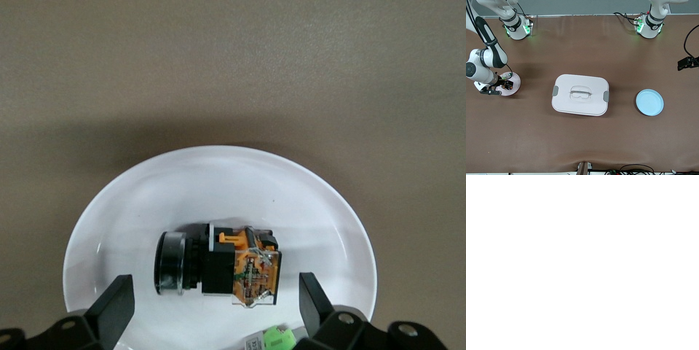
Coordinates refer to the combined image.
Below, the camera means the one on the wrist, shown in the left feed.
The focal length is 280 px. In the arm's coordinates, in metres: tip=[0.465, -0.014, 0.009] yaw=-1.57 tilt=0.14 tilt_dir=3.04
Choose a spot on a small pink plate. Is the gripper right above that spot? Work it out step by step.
Small pink plate: at (218, 178)
Spot straight below the gripper: (215, 278)
Error right in the image ≈ 0.003 m
Error up in the image ≈ 0.057 m
Image right, in the arm's axes = (cos(yaw), sin(yaw)) = (cos(-1.57), sin(-1.57)) = (0.001, -1.000)
Image up, in the arm's axes = (-sin(yaw), cos(yaw)) = (1.000, 0.001)
Move = error right × image right + error up × image up = 0.003 × (0.001, -1.000) + 0.057 × (1.000, 0.001) = (0.057, -0.003) m
Goal = tip + move = (0.465, -0.014) + (0.057, -0.003) = (0.522, -0.017) m
Distance to move = √(0.057² + (-0.003)²) = 0.057 m
Lined up (within 0.02 m)? 0.057 ≥ 0.02, so no
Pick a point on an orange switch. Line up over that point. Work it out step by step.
Orange switch: at (218, 263)
Spot straight below the gripper: (215, 278)
Error right in the image ≈ 0.003 m
Error up in the image ≈ 0.018 m
Image right, in the arm's axes = (cos(yaw), sin(yaw)) = (cos(-1.57), sin(-1.57)) = (0.001, -1.000)
Image up, in the arm's axes = (-sin(yaw), cos(yaw)) = (1.000, 0.001)
Move = error right × image right + error up × image up = 0.003 × (0.001, -1.000) + 0.018 × (1.000, 0.001) = (0.018, -0.003) m
Goal = tip + move = (0.465, -0.014) + (0.018, -0.003) = (0.483, -0.017) m
Distance to move = √(0.018² + (-0.003)²) = 0.018 m
Lined up before moving (within 0.02 m)? 0.018 < 0.02, so yes
